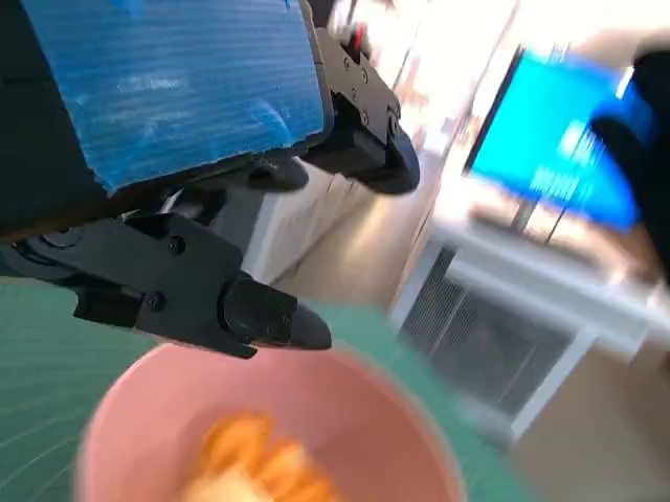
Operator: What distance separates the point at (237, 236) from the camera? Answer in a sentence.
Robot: The depth of the point at (237, 236) is 1461 millimetres.
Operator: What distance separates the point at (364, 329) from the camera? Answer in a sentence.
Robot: The depth of the point at (364, 329) is 532 millimetres.
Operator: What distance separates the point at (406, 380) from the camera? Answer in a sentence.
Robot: The depth of the point at (406, 380) is 465 millimetres.
